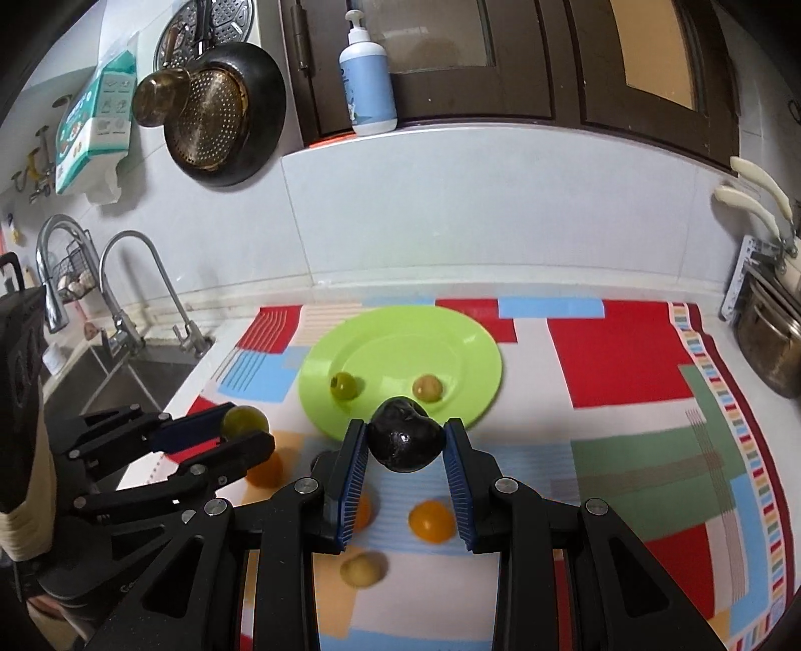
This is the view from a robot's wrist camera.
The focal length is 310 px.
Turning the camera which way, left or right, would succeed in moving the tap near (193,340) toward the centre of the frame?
Left
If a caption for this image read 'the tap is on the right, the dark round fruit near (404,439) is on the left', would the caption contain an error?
Yes
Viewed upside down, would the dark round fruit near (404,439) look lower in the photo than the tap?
No
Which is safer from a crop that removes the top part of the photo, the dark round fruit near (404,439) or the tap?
The dark round fruit
